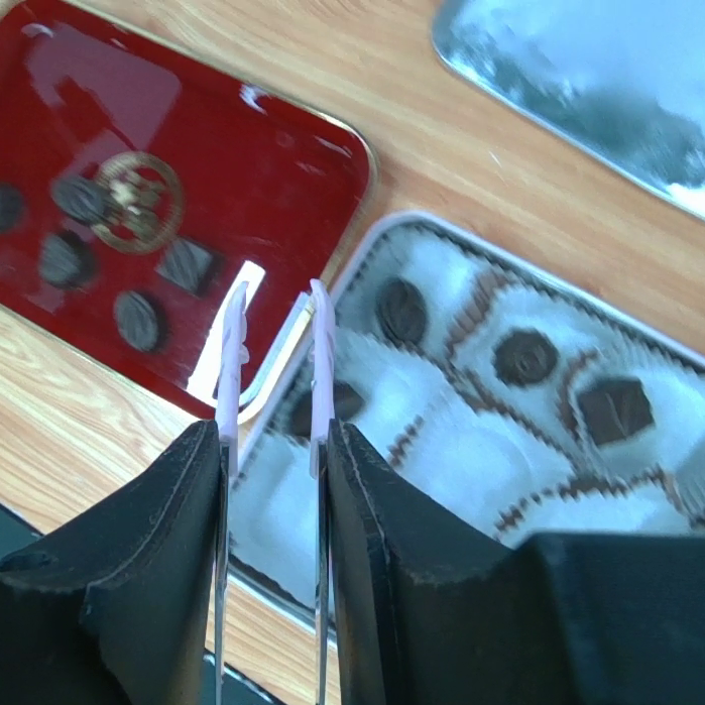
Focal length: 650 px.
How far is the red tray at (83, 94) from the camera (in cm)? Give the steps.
Physical size ≈ 16.8 cm
Edge pixels: (64, 339), (205, 65)
Size in pixels = √((205 - 64)² + (339 - 65)²) = 308 px
Depth = focal length × physical size / size in pixels = 650 × 16.8 / 308 = 35.5 cm
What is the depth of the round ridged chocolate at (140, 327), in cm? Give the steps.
Physical size ≈ 3.3 cm
Edge pixels: (130, 292), (148, 351)
Size in pixels = √((148 - 130)² + (351 - 292)²) = 62 px
Depth = focal length × physical size / size in pixels = 650 × 3.3 / 62 = 34.6 cm
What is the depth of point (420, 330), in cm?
31.0
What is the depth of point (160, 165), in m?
0.357
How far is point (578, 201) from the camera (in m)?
0.316
